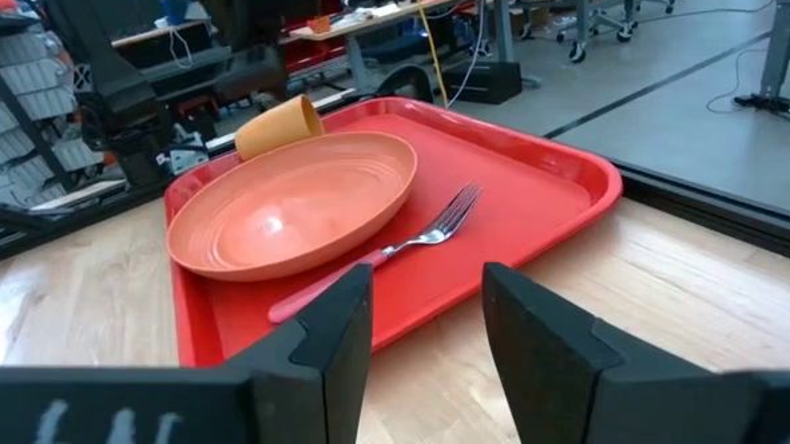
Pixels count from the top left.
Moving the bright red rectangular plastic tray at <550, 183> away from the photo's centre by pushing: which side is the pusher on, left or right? Left.
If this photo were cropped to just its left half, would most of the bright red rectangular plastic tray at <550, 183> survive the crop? No.
